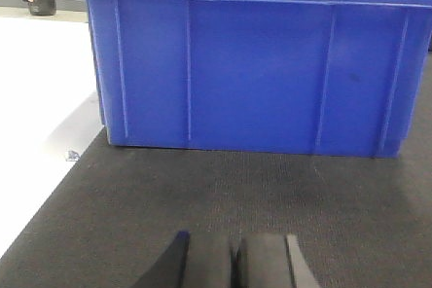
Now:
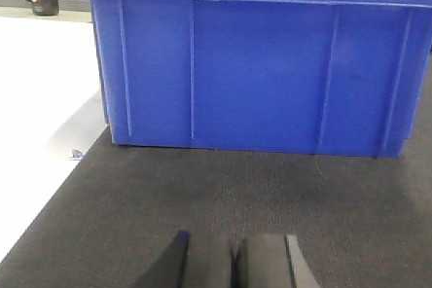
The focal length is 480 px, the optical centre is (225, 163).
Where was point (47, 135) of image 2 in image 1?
[43, 136]
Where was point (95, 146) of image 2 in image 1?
[92, 147]
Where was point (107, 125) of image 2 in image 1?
[103, 125]
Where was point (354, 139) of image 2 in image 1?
[352, 140]
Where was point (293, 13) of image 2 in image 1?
[290, 13]
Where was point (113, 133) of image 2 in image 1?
[109, 134]
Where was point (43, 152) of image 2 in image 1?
[39, 153]
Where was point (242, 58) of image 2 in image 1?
[239, 59]
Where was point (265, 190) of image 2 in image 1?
[262, 191]
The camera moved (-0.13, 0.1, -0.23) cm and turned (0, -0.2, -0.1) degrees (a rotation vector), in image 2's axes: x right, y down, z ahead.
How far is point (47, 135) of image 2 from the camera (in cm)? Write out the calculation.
Same point in image 1: (43, 136)
Lens distortion: small
Corrected for the turn = (43, 136) rotated by (0, 0.2, 0.1) degrees = (45, 136)
Shift in x = 45 - 47 = -2 px, too small to triangulate
Estimated depth ≈ 54.6 cm
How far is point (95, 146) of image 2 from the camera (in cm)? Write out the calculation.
Same point in image 1: (92, 147)
Lens distortion: small
Corrected for the turn = (92, 147) rotated by (0, 0.2, 0.1) degrees = (94, 147)
Shift in x = 94 - 95 = -1 px, too small to triangulate
Estimated depth ≈ 51.7 cm
